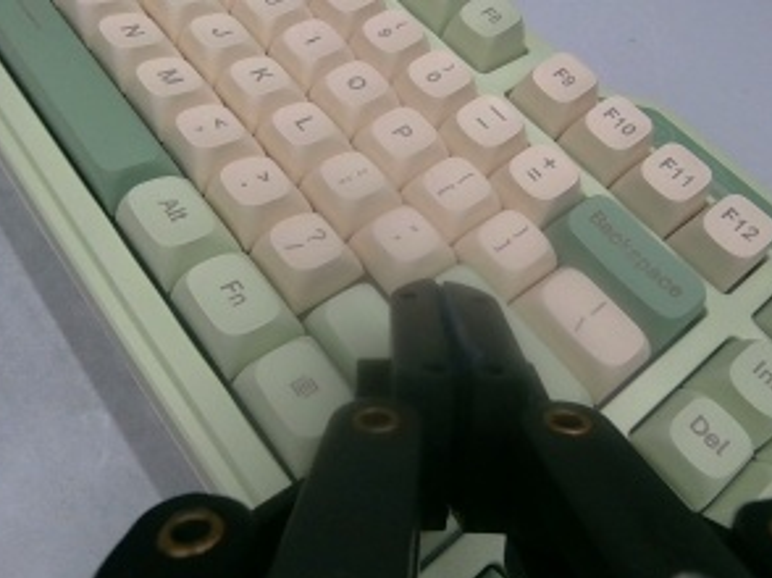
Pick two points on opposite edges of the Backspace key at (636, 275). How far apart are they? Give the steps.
True span ≈ 3.6 cm
Endpoints: (573, 208), (686, 329)
Span in the image = √((686 − 573)² + (329 − 208)²) = 166 px
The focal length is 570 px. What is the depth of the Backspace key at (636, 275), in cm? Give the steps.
Depth = focal length × true span / span in the image = 570 × 3.6 / 166 = 12.4 cm
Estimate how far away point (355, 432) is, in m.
0.070
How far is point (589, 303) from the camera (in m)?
0.119
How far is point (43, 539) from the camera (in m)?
0.108
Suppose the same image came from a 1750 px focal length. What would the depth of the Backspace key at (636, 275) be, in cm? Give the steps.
Depth = focal length × true span / span in the image = 1750 × 3.6 / 166 = 38.0 cm
